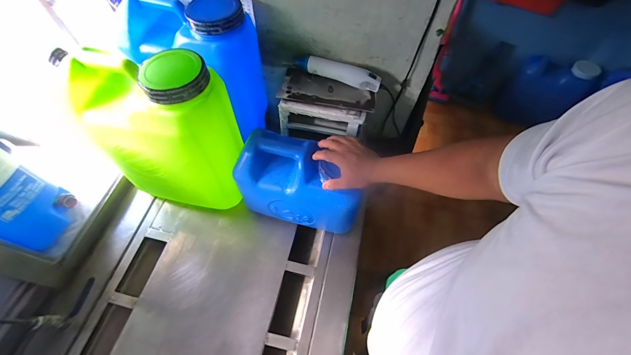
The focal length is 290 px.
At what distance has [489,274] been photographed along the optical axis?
244 mm

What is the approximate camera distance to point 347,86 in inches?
30.02

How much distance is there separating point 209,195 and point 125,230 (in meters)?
0.29

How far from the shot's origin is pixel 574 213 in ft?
0.65

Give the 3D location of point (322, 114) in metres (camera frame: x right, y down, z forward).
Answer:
(0.017, -0.157, 0.724)

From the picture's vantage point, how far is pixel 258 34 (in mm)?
749

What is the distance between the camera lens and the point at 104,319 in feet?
2.46

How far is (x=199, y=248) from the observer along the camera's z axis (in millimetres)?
813

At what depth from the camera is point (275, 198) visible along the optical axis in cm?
71.1

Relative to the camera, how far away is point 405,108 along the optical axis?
0.85m

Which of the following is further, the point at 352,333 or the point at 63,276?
the point at 352,333

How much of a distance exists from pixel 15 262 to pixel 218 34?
2.150 ft

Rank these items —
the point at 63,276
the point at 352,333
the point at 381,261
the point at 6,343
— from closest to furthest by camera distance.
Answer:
1. the point at 6,343
2. the point at 63,276
3. the point at 352,333
4. the point at 381,261

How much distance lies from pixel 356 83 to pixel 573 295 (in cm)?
65.7

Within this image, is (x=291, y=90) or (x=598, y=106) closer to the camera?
(x=598, y=106)

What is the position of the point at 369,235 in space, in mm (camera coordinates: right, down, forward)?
(281, 304, 1536)

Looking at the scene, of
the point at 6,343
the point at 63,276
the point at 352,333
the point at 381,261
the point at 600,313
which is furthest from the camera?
the point at 381,261

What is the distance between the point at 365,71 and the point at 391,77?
8.9 cm

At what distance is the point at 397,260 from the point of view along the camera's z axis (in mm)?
1455

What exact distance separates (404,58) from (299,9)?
27.8 centimetres

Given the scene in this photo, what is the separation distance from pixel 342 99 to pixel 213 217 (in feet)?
1.64

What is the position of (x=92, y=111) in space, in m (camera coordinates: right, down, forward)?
(-0.449, -0.133, 0.589)

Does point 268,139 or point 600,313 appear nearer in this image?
point 600,313
